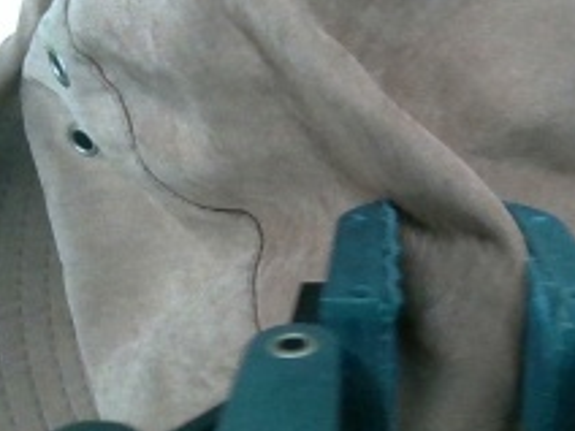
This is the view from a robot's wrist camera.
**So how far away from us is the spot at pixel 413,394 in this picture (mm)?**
100 millimeters

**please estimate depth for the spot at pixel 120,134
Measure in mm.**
144 millimeters

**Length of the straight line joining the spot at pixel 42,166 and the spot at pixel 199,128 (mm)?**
44 millimeters

